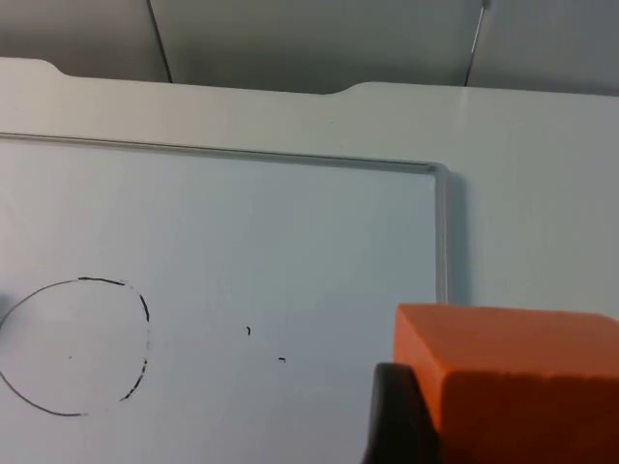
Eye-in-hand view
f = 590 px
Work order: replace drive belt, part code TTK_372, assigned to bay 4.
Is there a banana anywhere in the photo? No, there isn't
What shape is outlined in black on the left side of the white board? A broken circle
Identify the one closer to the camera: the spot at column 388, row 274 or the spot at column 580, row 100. the spot at column 388, row 274
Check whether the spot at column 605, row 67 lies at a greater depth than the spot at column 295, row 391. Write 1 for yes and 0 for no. 1
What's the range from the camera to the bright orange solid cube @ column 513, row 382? 9.1 cm
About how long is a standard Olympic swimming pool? An Olympic swimming pool is 50 metres long.
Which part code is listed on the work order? The part code listed is TTK_372.
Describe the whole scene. A white board with a thin grey frame lies on a pale surface, with a broken black ring and a couple of small black marks drawn on it. A bright orange-red block with a dark part beside it fills the lower right corner. Grey panels run along the top of the view.
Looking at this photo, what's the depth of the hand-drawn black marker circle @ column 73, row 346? 52.2 cm
